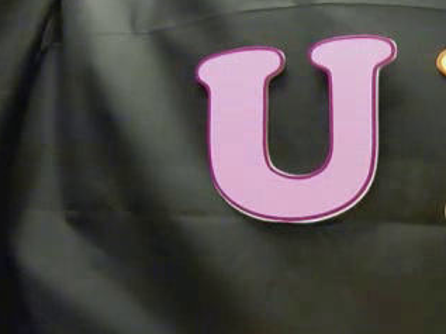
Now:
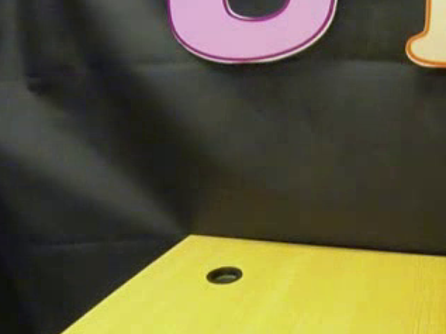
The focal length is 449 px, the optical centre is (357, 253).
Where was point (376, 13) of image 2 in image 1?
[414, 170]
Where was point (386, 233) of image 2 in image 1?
out of view
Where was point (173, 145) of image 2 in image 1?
[213, 297]
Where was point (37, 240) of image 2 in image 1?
out of view
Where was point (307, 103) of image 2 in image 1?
[348, 263]
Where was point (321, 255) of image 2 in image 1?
out of view
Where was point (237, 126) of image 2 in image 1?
[277, 282]
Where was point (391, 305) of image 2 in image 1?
out of view
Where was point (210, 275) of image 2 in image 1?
out of view
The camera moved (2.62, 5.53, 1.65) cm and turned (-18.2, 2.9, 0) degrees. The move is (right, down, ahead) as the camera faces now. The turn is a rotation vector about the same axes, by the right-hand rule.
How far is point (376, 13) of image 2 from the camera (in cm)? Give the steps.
Match in image 1: (414, 170)
Lens distortion: too large to triangulate
Depth ≈ 54.0 cm
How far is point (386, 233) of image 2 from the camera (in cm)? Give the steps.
Match in image 1: out of view, so can't triangulate
Depth ≈ 71.4 cm
